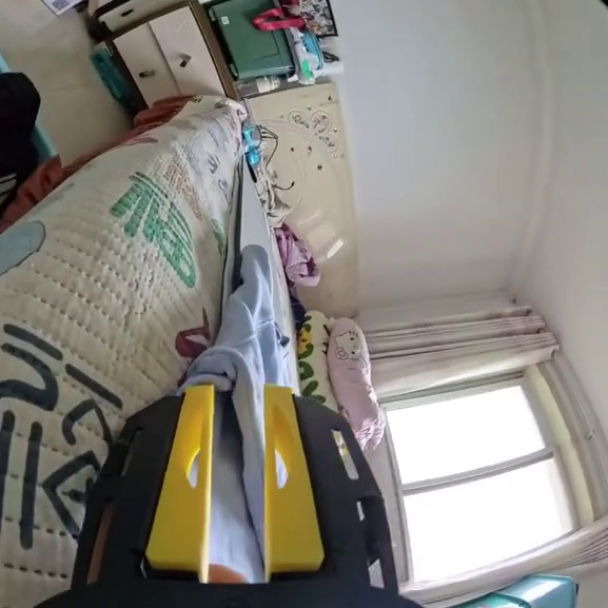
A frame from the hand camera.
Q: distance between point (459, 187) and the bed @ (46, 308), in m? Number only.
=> 2.815
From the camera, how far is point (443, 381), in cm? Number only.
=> 243.3
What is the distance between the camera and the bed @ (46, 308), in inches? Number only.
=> 4.2
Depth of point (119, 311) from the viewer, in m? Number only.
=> 0.150
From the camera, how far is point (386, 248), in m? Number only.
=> 2.651
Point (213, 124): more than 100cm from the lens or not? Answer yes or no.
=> no
